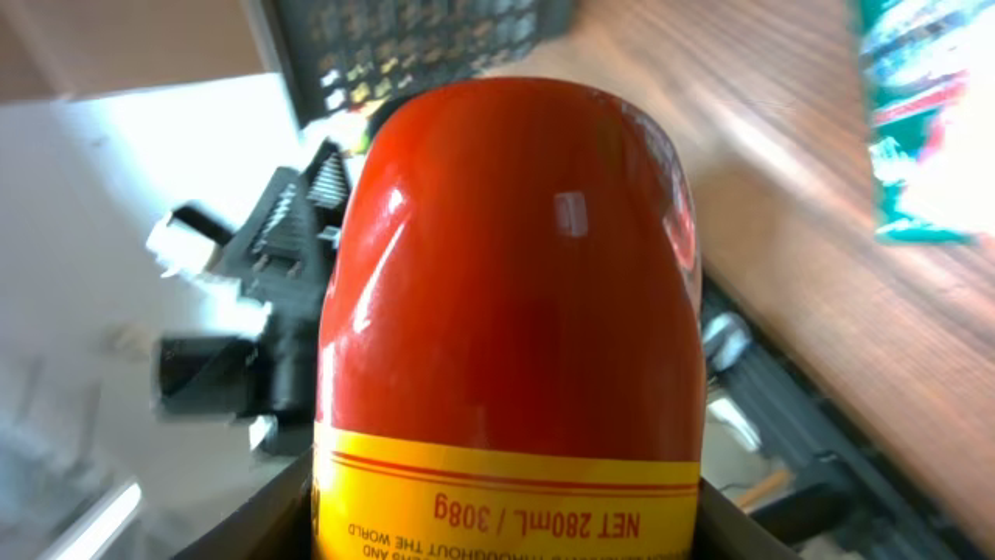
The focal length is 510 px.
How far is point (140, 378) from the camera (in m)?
2.822
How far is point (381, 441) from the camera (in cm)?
6.4
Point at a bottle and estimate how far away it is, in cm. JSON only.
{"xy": [513, 366], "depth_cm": 6.2}
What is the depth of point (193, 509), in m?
3.342
